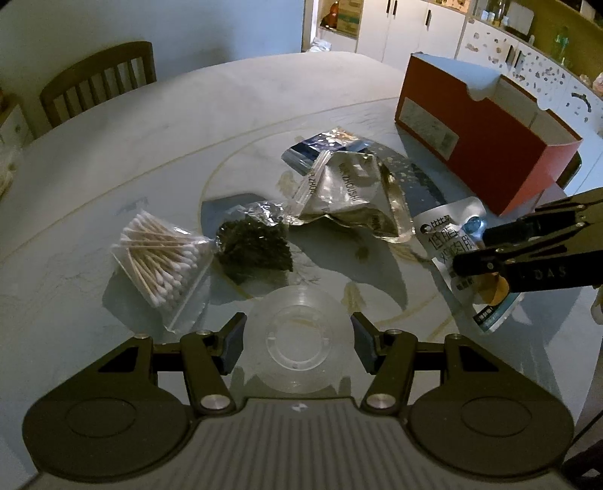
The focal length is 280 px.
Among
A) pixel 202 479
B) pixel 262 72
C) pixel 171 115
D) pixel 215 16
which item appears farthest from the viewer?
pixel 215 16

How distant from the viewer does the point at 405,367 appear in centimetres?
7.4

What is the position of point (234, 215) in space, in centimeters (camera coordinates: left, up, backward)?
(4.9, 2.8, -21.5)

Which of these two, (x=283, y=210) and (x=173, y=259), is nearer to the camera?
(x=173, y=259)

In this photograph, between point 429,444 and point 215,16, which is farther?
point 215,16

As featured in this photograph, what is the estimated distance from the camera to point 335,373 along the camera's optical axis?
13.0 centimetres

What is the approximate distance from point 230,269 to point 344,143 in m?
0.187

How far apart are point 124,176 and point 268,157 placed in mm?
165

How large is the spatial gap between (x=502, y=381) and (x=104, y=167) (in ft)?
1.285

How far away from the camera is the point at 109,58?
2.153ft

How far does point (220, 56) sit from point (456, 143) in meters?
1.125

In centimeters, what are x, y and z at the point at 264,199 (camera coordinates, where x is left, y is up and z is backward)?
(3.1, 4.7, -25.4)

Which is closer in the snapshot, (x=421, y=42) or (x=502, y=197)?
(x=502, y=197)

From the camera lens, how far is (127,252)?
18.5 centimetres

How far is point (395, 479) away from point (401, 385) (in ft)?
0.104

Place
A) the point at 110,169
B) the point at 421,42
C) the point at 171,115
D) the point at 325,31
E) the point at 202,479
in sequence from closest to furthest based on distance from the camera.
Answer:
the point at 202,479 → the point at 110,169 → the point at 171,115 → the point at 421,42 → the point at 325,31

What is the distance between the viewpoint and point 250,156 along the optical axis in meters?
0.291

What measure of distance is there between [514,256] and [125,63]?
119.0cm

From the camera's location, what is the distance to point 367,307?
0.649 ft

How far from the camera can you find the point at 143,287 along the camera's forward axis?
0.573ft

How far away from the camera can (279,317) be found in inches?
5.60

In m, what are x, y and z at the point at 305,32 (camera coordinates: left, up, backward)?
(-0.073, 2.417, -2.426)

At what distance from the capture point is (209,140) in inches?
12.10
